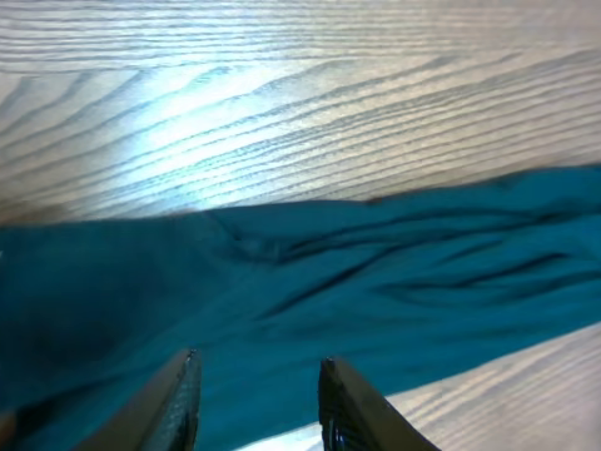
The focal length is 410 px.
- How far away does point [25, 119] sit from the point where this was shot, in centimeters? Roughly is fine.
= 22
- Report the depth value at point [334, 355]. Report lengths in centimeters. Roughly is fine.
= 31
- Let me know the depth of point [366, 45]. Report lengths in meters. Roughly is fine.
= 0.30
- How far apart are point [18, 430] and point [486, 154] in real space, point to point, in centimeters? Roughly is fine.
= 40
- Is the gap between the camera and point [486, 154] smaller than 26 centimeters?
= No
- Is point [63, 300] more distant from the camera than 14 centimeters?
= Yes
